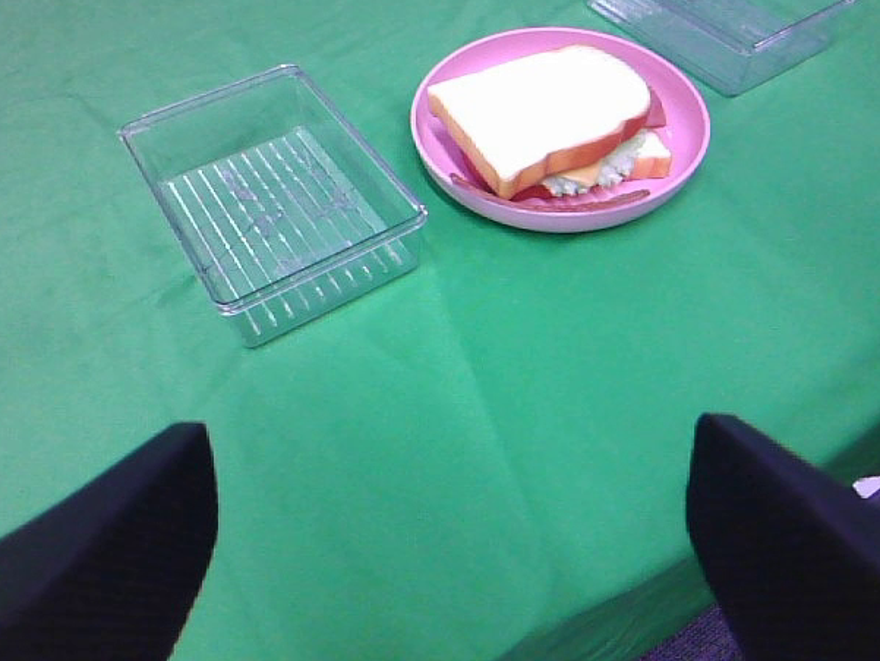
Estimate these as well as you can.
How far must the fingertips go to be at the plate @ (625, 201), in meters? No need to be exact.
0.37
